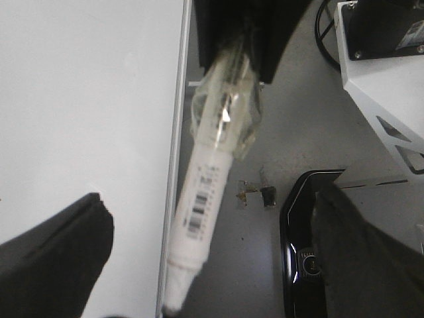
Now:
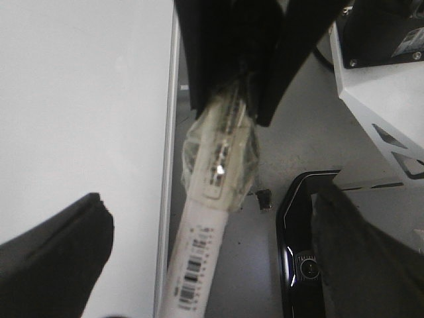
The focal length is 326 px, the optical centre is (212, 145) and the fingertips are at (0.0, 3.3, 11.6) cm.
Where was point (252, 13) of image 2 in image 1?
out of view
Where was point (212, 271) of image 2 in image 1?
[216, 210]
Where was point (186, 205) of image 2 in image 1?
[194, 150]
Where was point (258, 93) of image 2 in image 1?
[261, 50]
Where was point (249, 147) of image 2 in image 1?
[252, 101]
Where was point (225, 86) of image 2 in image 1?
[231, 40]
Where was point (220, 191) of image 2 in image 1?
[226, 135]
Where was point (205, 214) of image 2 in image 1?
[211, 155]
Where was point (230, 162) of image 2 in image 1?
[234, 110]
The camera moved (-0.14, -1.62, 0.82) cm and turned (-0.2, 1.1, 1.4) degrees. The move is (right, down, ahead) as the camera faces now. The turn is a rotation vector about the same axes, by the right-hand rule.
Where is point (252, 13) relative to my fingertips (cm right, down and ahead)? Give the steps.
In image 1: out of view, so can't triangulate
Depth by eye ≈ 10.4 cm
Right of the camera = (x - centre x) * depth / focal length = (252 - 212) * 10.4 / 326 = 1.3 cm
Down from the camera = (y - centre y) * depth / focal length = (13 - 145) * 10.4 / 326 = -4.2 cm
Offset = (right, down, depth) - fingertips = (1.3, -4.2, 10.4) - (0.0, 3.3, 11.6) = (1.3, -7.5, -1.2) cm
Between the fingers? no
